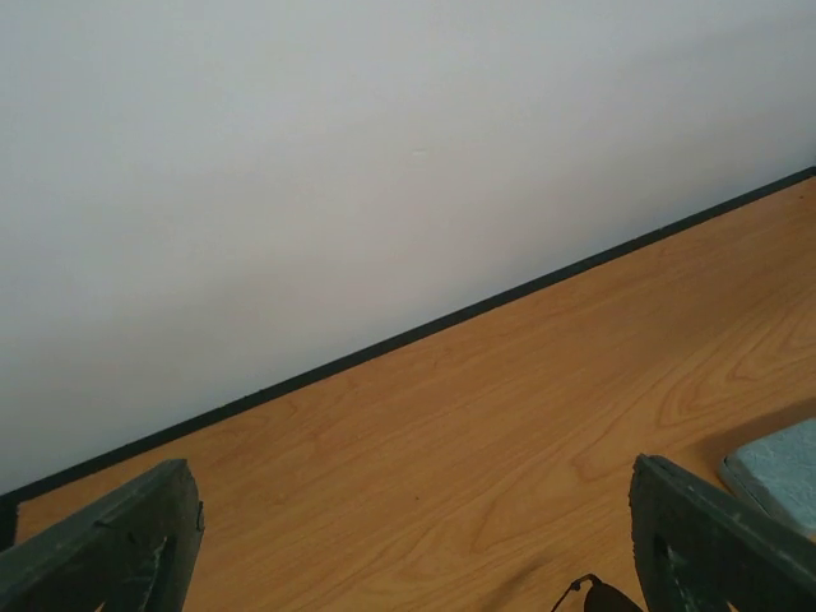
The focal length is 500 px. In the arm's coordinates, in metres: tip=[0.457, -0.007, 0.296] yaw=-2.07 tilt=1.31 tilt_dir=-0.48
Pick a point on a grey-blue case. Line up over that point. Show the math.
Grey-blue case: pixel (769, 472)
Where the gripper would land: below the picture
Error right in the picture ≈ 0.241 m
Error up in the picture ≈ 0.149 m
Picture right, in the arm's axes = (cos(yaw), sin(yaw)) = (cos(-2.07), sin(-2.07)) = (-0.479, -0.878)
Picture up, in the arm's axes = (-sin(yaw), cos(yaw)) = (0.878, -0.479)
Move = error right × picture right + error up × picture up = 0.241 × (-0.479, -0.878) + 0.149 × (0.878, -0.479) = (0.015, -0.283) m
Goal = tip + move = (0.457, -0.007) + (0.015, -0.283) = (0.472, -0.290) m
Length of the move = √(0.015² + (-0.283)²) = 0.283 m
Lined up to begin with (within 0.02 m)? 0.283 ≥ 0.02, so no
